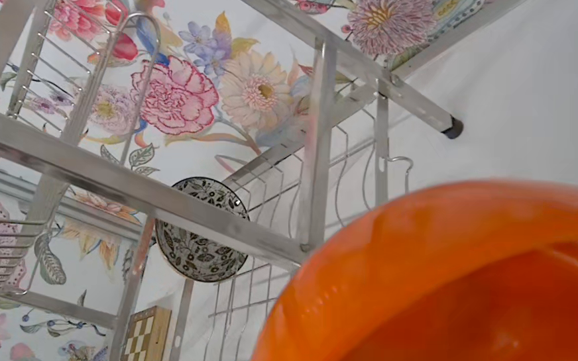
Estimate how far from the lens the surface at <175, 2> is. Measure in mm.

493 millimeters

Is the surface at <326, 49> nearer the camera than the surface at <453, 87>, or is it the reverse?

the surface at <326, 49>

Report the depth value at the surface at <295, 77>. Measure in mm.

563 millimeters

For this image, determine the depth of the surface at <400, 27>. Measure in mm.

489 millimeters

